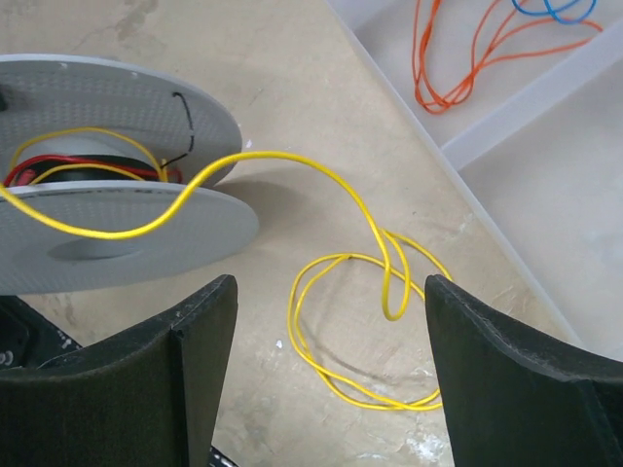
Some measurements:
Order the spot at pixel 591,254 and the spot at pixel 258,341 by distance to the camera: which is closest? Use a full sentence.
Out of the spot at pixel 591,254 and the spot at pixel 258,341, closest to the camera is the spot at pixel 591,254.
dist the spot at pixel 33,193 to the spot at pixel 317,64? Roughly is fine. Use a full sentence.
The direct distance between the spot at pixel 33,193 and the spot at pixel 317,64 works out to 24 centimeters.
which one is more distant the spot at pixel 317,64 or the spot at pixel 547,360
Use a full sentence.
For the spot at pixel 317,64 versus the spot at pixel 547,360, the deeper object is the spot at pixel 317,64.
